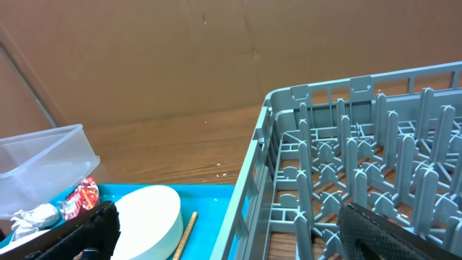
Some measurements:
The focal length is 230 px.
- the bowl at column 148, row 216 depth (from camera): 12 inches
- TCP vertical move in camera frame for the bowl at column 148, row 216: Down
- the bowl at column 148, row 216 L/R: Left
